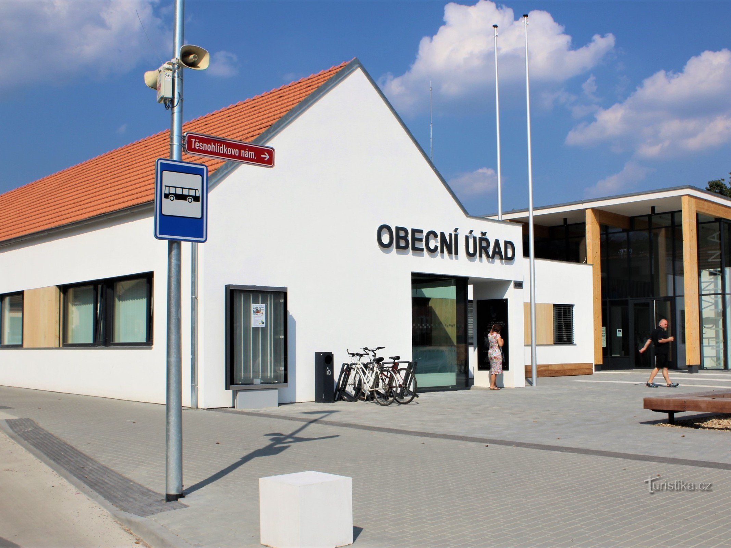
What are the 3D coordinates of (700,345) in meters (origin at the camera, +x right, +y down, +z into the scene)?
(12.80, 2.72, 26.27)

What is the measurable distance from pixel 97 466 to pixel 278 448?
7.31ft

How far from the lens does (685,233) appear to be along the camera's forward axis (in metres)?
26.8

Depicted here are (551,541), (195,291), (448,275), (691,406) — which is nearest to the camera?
(551,541)

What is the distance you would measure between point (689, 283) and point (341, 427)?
20291mm

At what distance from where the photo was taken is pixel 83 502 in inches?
261

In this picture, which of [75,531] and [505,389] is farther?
[505,389]

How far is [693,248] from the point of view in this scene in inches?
1061

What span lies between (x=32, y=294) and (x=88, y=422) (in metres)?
8.69

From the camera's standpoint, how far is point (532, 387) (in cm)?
1964

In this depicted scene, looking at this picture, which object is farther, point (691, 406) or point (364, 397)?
point (364, 397)

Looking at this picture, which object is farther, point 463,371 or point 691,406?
point 463,371

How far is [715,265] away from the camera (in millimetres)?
27454

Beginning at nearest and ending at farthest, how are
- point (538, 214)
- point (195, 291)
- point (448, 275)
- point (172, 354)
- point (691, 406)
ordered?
point (172, 354)
point (691, 406)
point (195, 291)
point (448, 275)
point (538, 214)

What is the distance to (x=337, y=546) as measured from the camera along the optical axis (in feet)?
16.6

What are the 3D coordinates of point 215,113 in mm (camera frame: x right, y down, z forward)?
(-4070, -4356, 18843)

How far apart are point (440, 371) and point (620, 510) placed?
12.3 m

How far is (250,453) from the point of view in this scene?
28.3 feet

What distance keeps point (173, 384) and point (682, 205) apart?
24.8 metres

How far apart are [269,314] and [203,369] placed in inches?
67.1

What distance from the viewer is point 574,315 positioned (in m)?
26.9

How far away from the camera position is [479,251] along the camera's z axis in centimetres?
1920

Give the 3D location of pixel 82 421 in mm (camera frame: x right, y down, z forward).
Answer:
(-4628, 2413, 11422)
